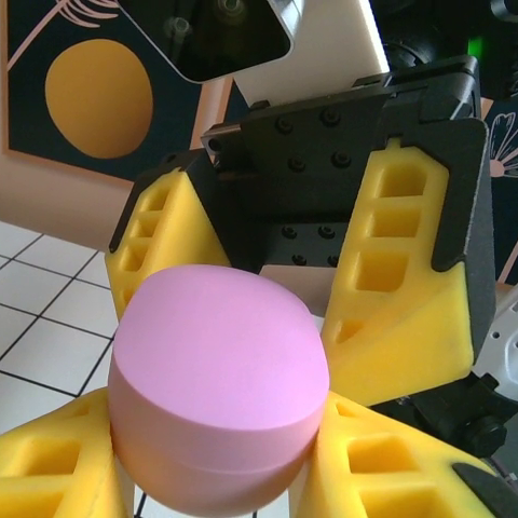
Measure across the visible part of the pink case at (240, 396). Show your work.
Actual size ≈ 3.4 cm
Opposite edges: (110, 371), (322, 413)
Size in the image = √((322 - 110)² + (413 - 371)²) = 216 px
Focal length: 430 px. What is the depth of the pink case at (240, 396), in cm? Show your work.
Depth = focal length × actual size / size in the image = 430 × 3.4 / 216 = 6.8 cm
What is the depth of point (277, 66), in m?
0.146
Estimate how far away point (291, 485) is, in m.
0.078
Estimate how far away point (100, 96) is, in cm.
66.4
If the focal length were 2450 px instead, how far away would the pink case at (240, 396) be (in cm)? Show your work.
Depth = focal length × actual size / size in the image = 2450 × 3.4 / 216 = 38.6 cm
